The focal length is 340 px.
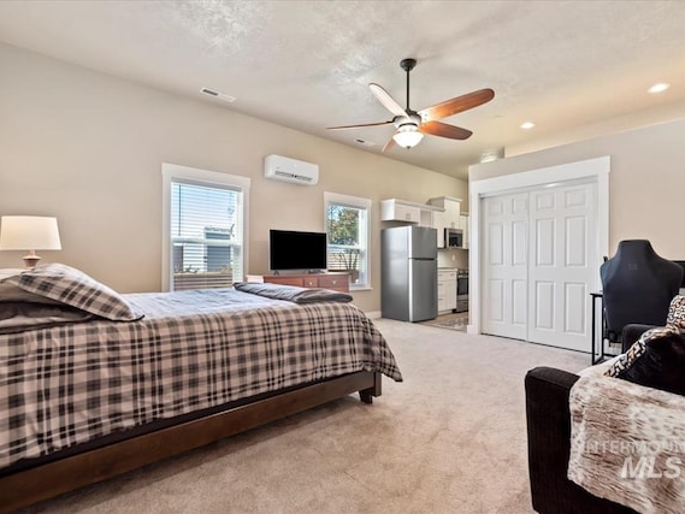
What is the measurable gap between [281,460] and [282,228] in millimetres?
3503

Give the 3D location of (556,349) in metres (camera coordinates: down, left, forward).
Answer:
(1.09, -2.53, 4.00)

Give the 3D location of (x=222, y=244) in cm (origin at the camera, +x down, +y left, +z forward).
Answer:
(-15, 154, 435)

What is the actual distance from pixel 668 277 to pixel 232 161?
4.57 m

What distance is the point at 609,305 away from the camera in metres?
2.96

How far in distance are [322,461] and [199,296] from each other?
155cm

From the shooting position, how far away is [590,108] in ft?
14.0

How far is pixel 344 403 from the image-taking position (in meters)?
2.40

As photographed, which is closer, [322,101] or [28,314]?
[28,314]

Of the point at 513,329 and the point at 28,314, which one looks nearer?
the point at 28,314

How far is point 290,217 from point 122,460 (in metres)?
3.77

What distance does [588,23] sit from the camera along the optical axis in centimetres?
269

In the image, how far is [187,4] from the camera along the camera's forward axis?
8.22 feet

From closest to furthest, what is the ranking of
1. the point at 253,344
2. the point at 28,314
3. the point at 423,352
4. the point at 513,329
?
1. the point at 28,314
2. the point at 253,344
3. the point at 423,352
4. the point at 513,329

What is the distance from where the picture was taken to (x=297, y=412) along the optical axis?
2.11 meters

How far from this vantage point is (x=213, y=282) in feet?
14.0

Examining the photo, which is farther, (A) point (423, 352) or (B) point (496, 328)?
(B) point (496, 328)

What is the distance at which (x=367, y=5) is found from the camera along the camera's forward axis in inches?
98.5

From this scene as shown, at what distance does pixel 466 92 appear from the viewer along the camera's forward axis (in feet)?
12.6

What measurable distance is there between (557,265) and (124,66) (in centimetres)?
519

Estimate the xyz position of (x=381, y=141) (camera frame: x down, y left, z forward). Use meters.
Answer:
(-1.85, -0.62, 5.44)

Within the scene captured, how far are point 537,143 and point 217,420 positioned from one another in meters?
5.84

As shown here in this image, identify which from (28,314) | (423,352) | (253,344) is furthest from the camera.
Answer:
(423,352)
